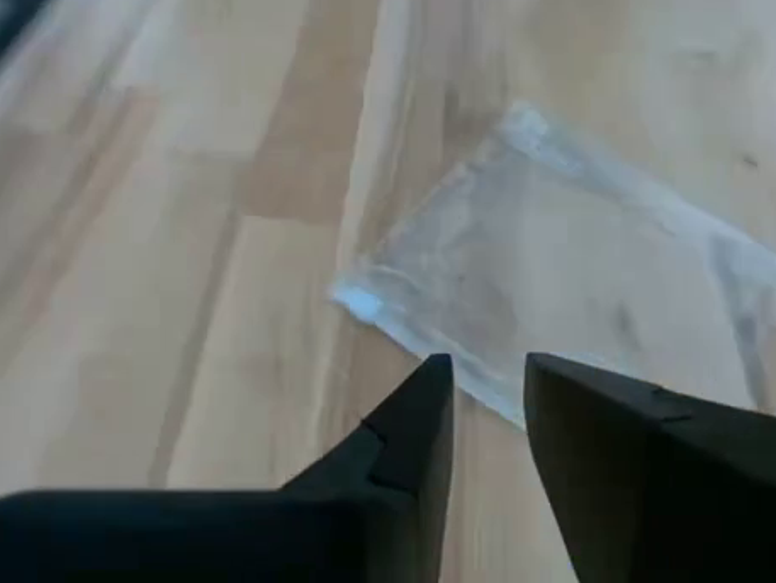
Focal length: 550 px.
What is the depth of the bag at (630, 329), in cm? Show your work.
True size ≈ 16.7 cm
Edges: (421, 206), (756, 404)
Size in pixels = √((756 − 421)² + (404 − 206)²) = 389 px
Depth = focal length × true size ÷ size in pixels = 550 × 16.7 ÷ 389 = 23.6 cm
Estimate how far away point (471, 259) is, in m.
0.25
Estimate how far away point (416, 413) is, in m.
0.08
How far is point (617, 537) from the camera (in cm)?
6.7
